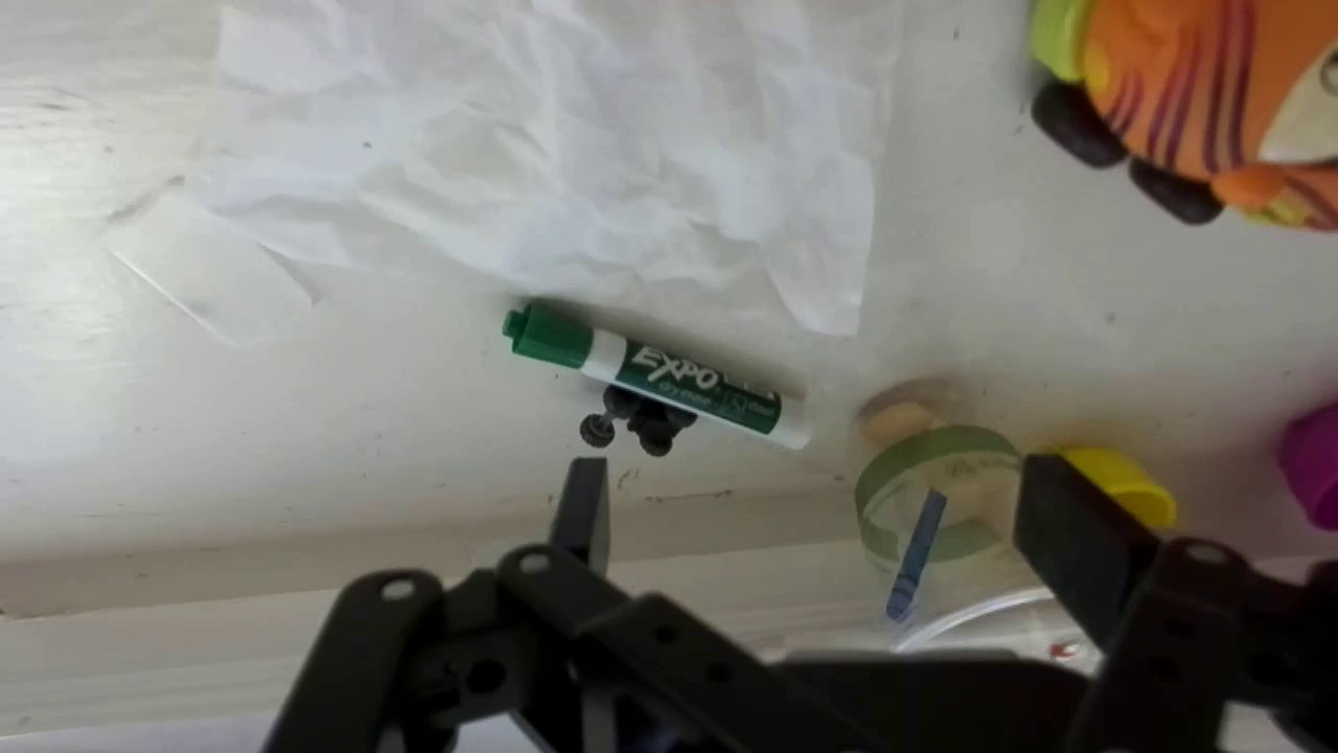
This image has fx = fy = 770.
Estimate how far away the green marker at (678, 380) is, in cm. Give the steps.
Actual size ~ 12.0 cm
Opposite edges: (505, 321), (812, 427)
Size in pixels = sqrt((812 - 505)**2 + (427 - 321)**2) = 325 px
Depth = focal length * actual size / size in pixels = 770 * 12.0 / 325 = 28.4 cm
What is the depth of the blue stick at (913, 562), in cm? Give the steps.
Actual size ~ 4.5 cm
Opposite edges: (894, 620), (938, 492)
Size in pixels = sqrt((938 - 894)**2 + (620 - 492)**2) = 135 px
Depth = focal length * actual size / size in pixels = 770 * 4.5 / 135 = 25.7 cm
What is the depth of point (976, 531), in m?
0.24
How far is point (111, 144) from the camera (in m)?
0.21
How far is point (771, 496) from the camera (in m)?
0.34
